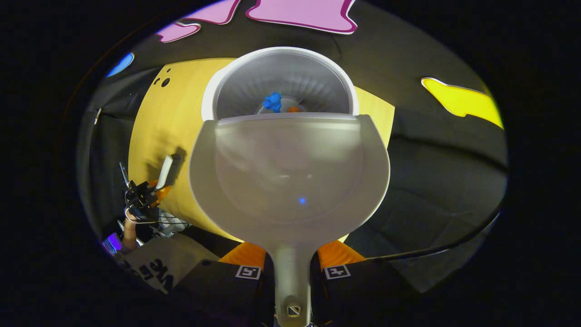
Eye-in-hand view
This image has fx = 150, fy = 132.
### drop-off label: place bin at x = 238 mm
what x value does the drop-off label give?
The label gives x = 238 mm.

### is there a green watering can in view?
No, there's no green watering can in view.

### How big is the depth gap between point (x=204, y=227) and point (x=218, y=216)? (Unit: centimeters) Digits only.
35.0

### Has the dustpan at (x=290, y=172) got more than 30 centimetres of space between it and the camera?
No

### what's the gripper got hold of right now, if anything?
It's holding a pale grey dustpan by the handle.

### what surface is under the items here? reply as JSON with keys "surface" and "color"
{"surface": "wooden board or tabletop", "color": "light yellow-brown"}

